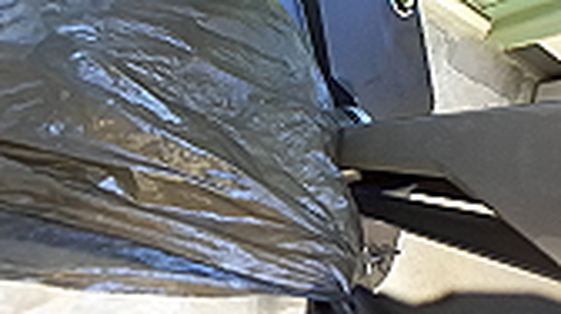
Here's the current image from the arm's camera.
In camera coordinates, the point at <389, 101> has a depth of 532 millimetres.
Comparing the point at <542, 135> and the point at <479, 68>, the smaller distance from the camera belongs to the point at <542, 135>.
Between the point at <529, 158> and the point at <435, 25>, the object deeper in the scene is the point at <435, 25>.
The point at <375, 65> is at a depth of 521 millimetres.
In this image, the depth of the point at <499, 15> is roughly 1065 millimetres.
